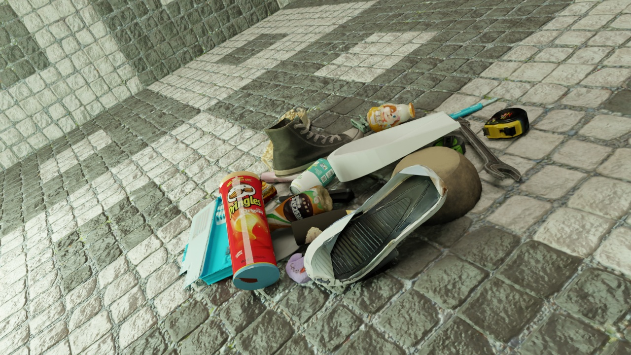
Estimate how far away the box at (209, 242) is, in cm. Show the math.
Edge pixels: (200, 210), (210, 284)
Real size parallel to the image plane ≈ 15.7 cm
Size in pixels = sqrt((210 - 200)^2 + (284 - 210)^2) = 75 px
Focal length ≈ 450 px
Depth = focal length * real size / size in pixels = 450 * 15.7 / 75 = 94.2 cm
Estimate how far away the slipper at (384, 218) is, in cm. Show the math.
Edge pixels: (310, 278), (440, 177)
Real size parallel to the image plane ≈ 26.8 cm
Size in pixels = sqrt((440 - 310)^2 + (278 - 177)^2) = 165 px
Depth = focal length * real size / size in pixels = 450 * 26.8 / 165 = 73.1 cm
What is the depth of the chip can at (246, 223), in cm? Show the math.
Edge pixels: (234, 171), (258, 289)
Real size parallel to the image plane ≈ 22.2 cm
Size in pixels = sqrt((258 - 234)^2 + (289 - 171)^2) = 120 px
Depth = focal length * real size / size in pixels = 450 * 22.2 / 120 = 83.2 cm
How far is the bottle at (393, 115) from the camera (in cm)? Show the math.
Edge pixels: (367, 122), (413, 106)
Real size parallel to the image plane ≈ 11.6 cm
Size in pixels = sqrt((413 - 367)^2 + (122 - 106)^2) = 49 px
Depth = focal length * real size / size in pixels = 450 * 11.6 / 49 = 106.5 cm
